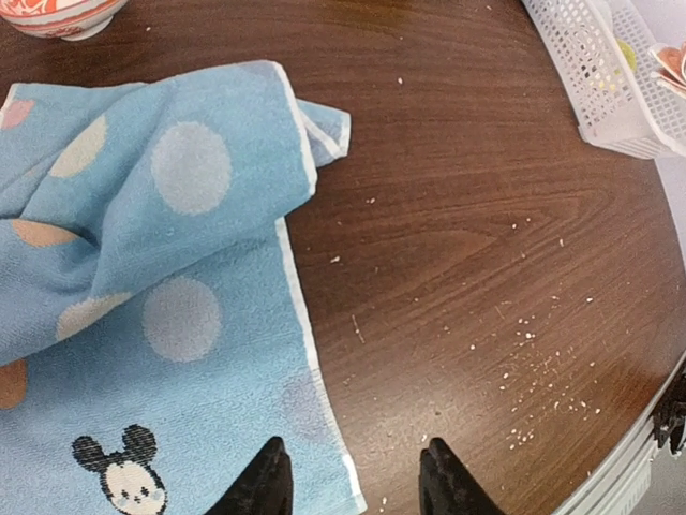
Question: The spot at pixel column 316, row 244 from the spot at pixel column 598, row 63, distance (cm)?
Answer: 37 cm.

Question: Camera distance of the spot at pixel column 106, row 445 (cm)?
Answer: 15 cm.

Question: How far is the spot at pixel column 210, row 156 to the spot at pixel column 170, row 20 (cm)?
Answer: 15 cm.

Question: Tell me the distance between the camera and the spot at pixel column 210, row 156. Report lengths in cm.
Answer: 16 cm.

